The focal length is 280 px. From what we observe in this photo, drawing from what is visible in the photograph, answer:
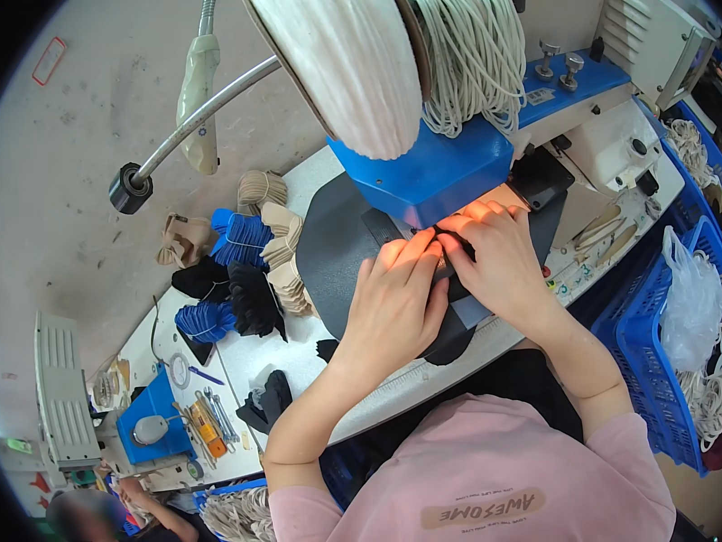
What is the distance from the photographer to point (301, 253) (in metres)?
0.32

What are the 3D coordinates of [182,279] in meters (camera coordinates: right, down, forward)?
(-0.384, 0.014, 0.504)

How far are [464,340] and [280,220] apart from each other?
0.37 metres

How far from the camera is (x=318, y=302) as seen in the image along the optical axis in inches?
11.59

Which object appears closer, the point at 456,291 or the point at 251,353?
the point at 456,291

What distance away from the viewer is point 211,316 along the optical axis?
1.610 feet

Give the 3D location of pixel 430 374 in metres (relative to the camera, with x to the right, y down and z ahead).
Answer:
(0.108, 0.163, 0.407)

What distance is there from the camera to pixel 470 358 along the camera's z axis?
39.4 centimetres

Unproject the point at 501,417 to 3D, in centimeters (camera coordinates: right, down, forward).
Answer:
(22.1, 23.4, 35.5)

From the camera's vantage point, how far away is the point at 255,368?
0.51 meters

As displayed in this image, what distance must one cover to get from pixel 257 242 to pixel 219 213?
10.4 cm

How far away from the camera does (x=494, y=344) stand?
1.270ft

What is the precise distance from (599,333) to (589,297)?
188mm

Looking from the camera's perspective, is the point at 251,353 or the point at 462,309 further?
the point at 251,353

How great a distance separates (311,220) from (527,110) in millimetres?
253

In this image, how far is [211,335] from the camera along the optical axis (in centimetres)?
49.0

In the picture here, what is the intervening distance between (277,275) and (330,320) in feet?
0.59

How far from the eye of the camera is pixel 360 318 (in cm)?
23.7

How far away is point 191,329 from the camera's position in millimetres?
471

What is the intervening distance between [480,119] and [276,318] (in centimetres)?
42.0
